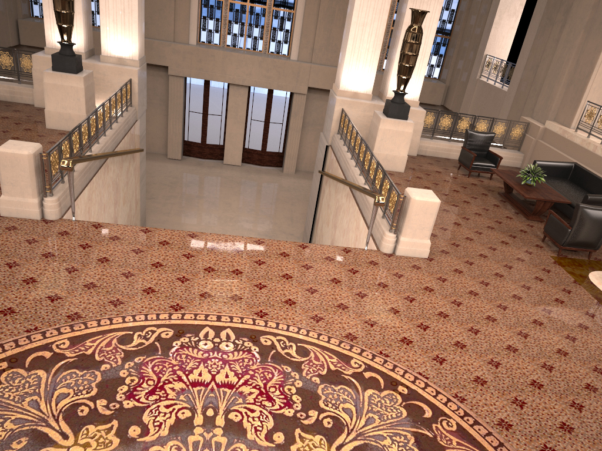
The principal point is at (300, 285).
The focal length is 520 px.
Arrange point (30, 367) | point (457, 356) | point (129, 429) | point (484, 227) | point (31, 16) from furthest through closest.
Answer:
point (31, 16), point (484, 227), point (457, 356), point (30, 367), point (129, 429)

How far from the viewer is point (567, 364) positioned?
522 centimetres

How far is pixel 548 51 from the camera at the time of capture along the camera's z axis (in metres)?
11.9

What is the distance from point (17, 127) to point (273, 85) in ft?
30.9

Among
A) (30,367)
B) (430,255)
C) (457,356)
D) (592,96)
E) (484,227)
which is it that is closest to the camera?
(30,367)

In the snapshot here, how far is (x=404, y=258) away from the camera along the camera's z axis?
268 inches

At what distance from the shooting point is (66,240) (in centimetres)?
586

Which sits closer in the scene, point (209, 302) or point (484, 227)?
point (209, 302)

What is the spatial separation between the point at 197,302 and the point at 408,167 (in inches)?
265

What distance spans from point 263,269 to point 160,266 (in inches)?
45.3

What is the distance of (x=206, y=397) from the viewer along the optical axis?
4073mm

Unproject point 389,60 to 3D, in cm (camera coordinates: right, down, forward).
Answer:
(188, -478, 1102)

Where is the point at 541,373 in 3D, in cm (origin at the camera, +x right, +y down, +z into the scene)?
(234, 86, 503)

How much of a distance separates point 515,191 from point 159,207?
29.8ft

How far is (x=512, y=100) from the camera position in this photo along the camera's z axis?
526 inches

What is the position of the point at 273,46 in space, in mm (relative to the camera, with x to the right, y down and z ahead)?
(-897, -7826, 16997)

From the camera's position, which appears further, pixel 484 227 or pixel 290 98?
pixel 290 98

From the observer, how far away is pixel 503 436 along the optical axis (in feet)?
13.7

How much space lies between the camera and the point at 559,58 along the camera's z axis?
36.9 feet

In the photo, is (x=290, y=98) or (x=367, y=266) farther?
(x=290, y=98)

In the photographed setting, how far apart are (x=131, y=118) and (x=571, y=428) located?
29.8ft

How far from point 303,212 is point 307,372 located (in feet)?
37.2

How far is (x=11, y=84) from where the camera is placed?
33.5ft
